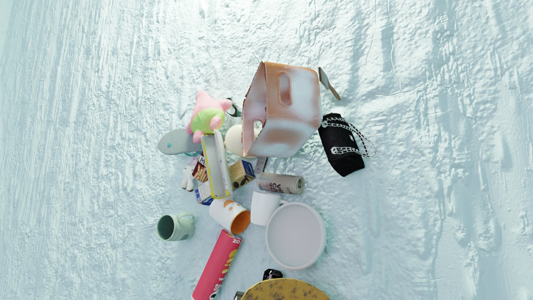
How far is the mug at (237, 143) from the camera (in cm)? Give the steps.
Opposite edges: (224, 137), (257, 137)
Actual size: about 10.1 cm
Size in the image = 257 - 224 = 33 px
Focal length: about 380 px
Distance from the camera = focal length * actual size / size in the image = 380 * 10.1 / 33 = 116.3 cm
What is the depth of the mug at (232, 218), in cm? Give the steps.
Opposite edges: (211, 202), (247, 227)
Actual size: about 13.1 cm
Size in the image = sqrt((247 - 211)^2 + (227 - 202)^2) = 44 px
Distance from the camera = focal length * actual size / size in the image = 380 * 13.1 / 44 = 113.1 cm
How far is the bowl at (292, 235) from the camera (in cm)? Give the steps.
Opposite edges: (295, 201), (295, 269)
Actual size: about 18.3 cm
Size in the image = 269 - 201 = 68 px
Distance from the camera = focal length * actual size / size in the image = 380 * 18.3 / 68 = 102.3 cm
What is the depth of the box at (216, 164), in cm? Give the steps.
Opposite edges: (210, 134), (222, 198)
Actual size: about 19.7 cm
Size in the image = sqrt((222 - 210)^2 + (198 - 134)^2) = 65 px
Distance from the camera = focal length * actual size / size in the image = 380 * 19.7 / 65 = 115.2 cm
